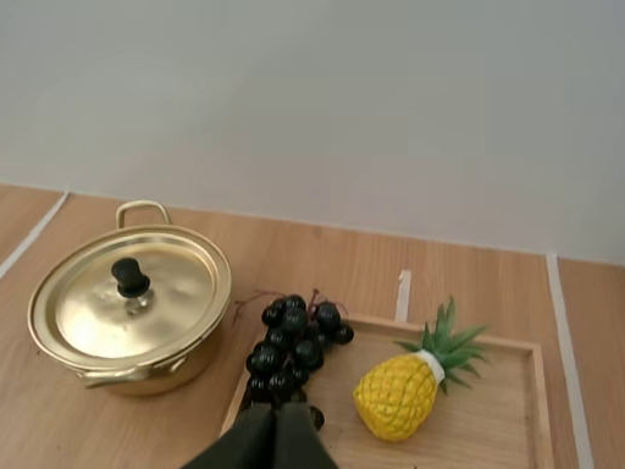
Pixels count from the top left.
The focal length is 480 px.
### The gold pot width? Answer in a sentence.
Measured across, the gold pot comes to 0.166 m.

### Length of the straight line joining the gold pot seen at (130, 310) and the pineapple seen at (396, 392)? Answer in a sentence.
In the real scene, the gold pot seen at (130, 310) and the pineapple seen at (396, 392) are separated by 0.230 m, point to point.

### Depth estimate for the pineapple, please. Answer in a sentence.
The z-distance from the camera to the pineapple is 0.356 m.

